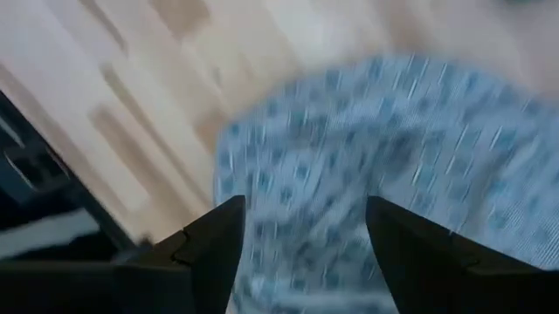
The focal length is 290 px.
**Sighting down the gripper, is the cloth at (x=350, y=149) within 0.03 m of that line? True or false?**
False

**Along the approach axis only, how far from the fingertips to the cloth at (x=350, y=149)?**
~16.1 cm

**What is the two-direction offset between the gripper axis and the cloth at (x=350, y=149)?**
Right by 5.7 cm, down by 3.2 cm

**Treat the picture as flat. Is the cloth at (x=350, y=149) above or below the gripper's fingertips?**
Above

